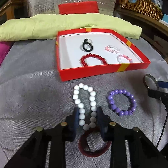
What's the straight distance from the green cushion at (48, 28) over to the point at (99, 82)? It comes to 300 mm.
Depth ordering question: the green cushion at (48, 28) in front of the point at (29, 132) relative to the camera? no
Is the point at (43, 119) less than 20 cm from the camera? yes
